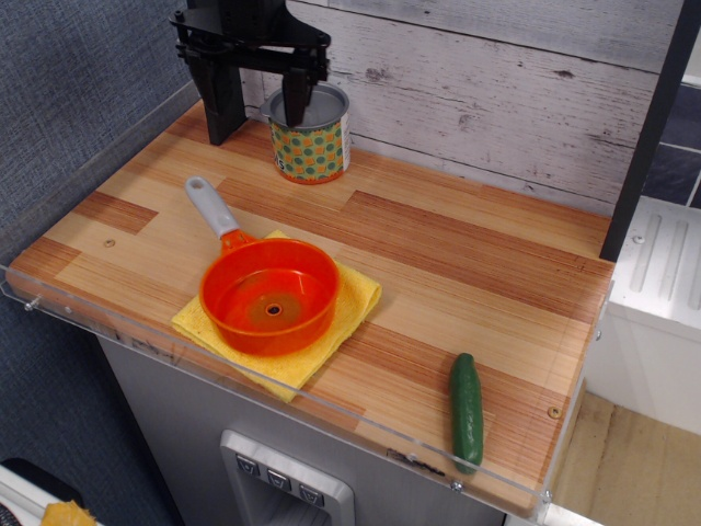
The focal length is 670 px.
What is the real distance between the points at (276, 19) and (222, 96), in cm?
7.5
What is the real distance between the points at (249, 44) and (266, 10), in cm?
2.3
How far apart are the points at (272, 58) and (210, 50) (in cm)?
4.0
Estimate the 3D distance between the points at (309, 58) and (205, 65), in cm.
6.8
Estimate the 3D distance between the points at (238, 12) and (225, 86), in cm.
8.2
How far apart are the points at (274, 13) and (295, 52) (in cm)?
2.8
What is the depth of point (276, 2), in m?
0.413
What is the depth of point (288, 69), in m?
0.421
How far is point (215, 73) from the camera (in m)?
0.448
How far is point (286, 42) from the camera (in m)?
0.408
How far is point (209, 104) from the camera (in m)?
0.457
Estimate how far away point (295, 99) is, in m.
0.434
